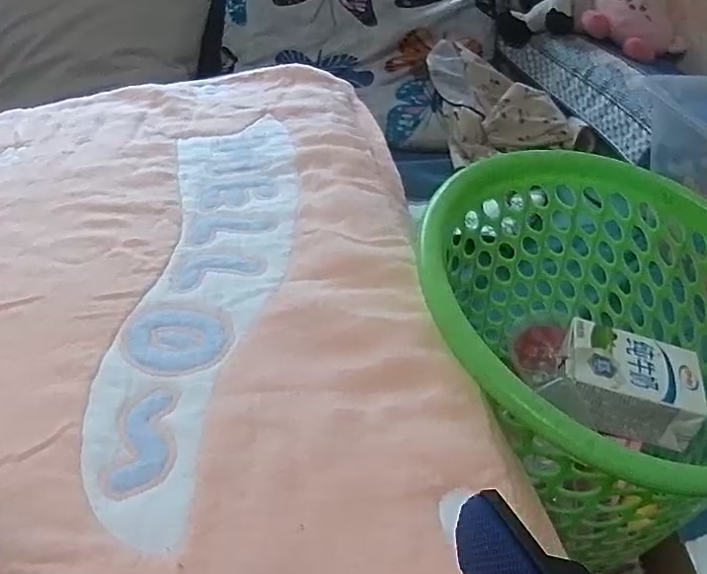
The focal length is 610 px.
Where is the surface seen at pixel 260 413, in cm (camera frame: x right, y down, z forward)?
(-4.0, 5.5, 25.8)

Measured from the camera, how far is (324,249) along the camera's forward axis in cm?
35.2

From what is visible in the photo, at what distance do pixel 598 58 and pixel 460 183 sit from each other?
0.888 meters

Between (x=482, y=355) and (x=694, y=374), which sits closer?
(x=482, y=355)

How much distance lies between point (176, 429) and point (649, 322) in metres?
0.370

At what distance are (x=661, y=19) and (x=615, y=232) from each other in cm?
86.0

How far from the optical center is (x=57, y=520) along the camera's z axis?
20.9 centimetres

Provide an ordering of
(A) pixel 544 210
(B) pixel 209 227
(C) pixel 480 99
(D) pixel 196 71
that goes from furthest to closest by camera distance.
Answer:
(D) pixel 196 71 > (C) pixel 480 99 > (A) pixel 544 210 > (B) pixel 209 227

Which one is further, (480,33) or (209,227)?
(480,33)

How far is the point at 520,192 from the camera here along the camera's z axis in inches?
16.00

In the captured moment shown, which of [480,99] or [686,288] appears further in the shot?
[480,99]

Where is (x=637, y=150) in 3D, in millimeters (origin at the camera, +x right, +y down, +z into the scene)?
(476, -223, 909)

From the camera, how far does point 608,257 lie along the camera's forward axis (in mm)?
443

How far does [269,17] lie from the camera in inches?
45.86

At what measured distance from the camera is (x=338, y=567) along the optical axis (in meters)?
0.200

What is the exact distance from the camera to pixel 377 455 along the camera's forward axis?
0.240 meters

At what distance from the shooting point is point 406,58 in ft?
3.874

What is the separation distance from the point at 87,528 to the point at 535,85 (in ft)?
4.018

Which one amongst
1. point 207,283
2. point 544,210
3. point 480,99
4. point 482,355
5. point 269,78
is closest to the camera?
point 482,355

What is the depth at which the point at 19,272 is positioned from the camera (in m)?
0.349

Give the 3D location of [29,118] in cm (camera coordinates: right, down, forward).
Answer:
(-34.5, -19.2, 58.1)

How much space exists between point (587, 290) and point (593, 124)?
2.258ft

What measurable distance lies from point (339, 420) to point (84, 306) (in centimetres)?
16.6
